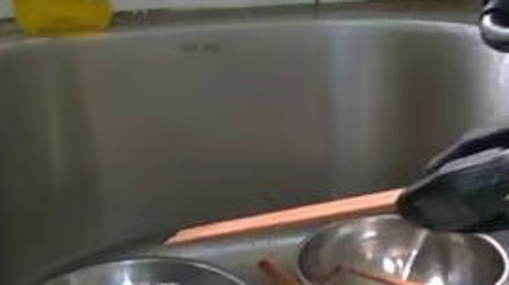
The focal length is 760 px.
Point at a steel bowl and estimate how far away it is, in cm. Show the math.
Position in the image: (464, 263)
Endpoints: (303, 280), (503, 249)
Size in pixels = √((503 − 303)² + (280 − 249)²) = 202 px
Physical size ≈ 14.9 cm
Distance from the camera = focal length × physical size / size in pixels = 760 × 14.9 / 202 = 56.1 cm
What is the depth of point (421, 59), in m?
0.617
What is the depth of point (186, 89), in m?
0.605
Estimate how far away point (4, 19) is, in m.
0.583
